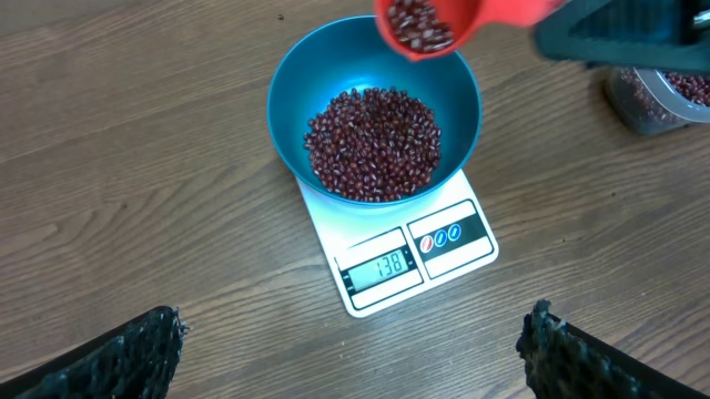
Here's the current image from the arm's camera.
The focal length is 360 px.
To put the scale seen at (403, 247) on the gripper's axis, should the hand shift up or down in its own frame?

down

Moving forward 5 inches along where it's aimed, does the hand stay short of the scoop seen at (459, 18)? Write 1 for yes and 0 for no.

1

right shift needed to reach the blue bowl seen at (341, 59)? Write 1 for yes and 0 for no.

0

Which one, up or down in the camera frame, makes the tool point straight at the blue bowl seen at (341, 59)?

up

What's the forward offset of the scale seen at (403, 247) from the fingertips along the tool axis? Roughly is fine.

8 inches

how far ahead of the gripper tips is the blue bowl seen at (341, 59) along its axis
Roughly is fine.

11 inches

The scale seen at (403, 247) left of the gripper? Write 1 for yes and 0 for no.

0

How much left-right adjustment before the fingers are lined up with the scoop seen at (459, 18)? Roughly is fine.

right by 2 inches

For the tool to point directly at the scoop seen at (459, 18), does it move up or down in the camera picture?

up

